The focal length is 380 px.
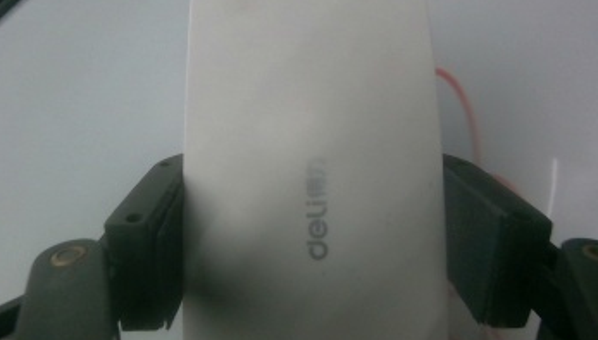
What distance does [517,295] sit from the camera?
0.07 meters

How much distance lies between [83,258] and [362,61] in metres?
0.07

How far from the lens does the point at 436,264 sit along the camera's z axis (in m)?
0.09

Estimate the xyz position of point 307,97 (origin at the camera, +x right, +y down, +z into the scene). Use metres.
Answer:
(0.002, -0.017, 0.088)

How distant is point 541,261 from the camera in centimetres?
7.4

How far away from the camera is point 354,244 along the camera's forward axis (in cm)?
8.6

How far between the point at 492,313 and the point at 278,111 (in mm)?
61

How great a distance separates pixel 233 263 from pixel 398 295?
0.125 feet

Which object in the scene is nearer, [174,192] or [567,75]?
[174,192]

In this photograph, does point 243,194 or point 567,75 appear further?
point 567,75

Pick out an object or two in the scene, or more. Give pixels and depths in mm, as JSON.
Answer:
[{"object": "white eraser", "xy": [309, 164], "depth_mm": 86}]

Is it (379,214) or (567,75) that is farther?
(567,75)

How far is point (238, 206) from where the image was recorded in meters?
0.09

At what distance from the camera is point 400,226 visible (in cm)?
8.8

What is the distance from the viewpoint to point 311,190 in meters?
0.09

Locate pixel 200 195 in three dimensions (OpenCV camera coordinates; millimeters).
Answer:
(-23, 6, 85)

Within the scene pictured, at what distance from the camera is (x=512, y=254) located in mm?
73

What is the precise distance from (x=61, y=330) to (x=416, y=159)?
76mm
